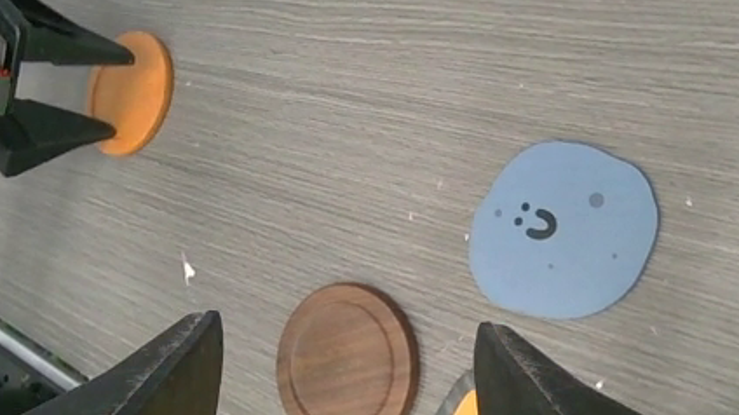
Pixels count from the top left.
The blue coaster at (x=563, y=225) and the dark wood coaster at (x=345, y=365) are 13 cm apart.
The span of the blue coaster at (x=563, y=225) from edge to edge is 8 cm.
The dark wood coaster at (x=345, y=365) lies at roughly 40 cm from the camera.
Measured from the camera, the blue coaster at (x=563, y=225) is 34 cm away.
